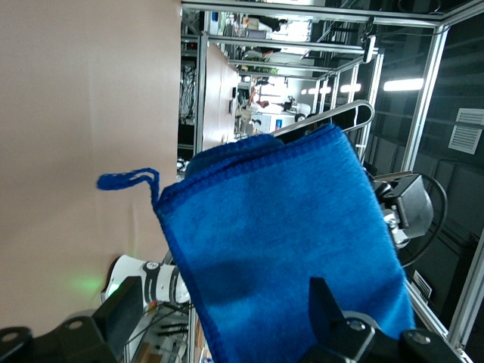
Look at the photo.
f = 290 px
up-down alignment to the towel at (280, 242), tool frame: Up: 0.031 meters.
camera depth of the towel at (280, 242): 0.159 meters.
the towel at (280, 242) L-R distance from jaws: Right: 0.030 meters.
